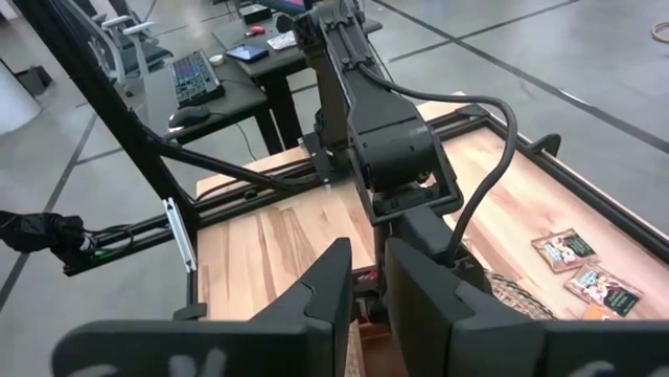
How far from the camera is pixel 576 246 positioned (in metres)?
0.549

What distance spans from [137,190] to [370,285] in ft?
8.020

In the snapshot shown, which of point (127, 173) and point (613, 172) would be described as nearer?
point (613, 172)

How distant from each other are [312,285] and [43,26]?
0.591m

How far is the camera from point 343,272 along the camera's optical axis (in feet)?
0.262

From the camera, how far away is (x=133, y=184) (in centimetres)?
241.8

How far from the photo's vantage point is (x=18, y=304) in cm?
181.2

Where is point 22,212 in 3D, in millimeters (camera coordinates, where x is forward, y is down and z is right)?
(2436, 158, -2272)

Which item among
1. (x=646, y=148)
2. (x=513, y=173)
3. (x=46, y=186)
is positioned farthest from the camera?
(x=46, y=186)

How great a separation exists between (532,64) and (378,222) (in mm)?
2917

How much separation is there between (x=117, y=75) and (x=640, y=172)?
3477 millimetres

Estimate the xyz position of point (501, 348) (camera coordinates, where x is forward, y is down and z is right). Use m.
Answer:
(0.045, 0.021, 0.022)

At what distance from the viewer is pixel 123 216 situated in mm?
2182

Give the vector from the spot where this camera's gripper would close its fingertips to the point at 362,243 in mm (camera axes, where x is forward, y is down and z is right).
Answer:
(531, 82, 40)

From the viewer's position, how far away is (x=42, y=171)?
281.6 centimetres

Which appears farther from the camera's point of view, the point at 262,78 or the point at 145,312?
the point at 145,312

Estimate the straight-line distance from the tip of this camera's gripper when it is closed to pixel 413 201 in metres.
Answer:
0.180

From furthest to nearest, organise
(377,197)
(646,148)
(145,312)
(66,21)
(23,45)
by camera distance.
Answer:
1. (23,45)
2. (646,148)
3. (145,312)
4. (66,21)
5. (377,197)

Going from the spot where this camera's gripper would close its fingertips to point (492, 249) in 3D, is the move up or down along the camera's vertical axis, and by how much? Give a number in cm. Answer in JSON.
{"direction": "down", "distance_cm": 8.3}

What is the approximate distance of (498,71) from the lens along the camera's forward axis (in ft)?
8.529

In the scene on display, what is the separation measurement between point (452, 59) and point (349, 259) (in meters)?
3.190

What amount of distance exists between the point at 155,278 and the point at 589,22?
383.7cm

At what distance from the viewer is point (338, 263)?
0.280ft

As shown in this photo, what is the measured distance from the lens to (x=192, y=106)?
3.247ft

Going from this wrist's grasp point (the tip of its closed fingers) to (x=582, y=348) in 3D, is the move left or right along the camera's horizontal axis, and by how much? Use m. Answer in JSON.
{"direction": "right", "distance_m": 0.016}

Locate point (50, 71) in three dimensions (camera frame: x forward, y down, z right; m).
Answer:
(4.371, -1.542, -3.710)

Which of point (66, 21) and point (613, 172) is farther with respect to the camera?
point (613, 172)
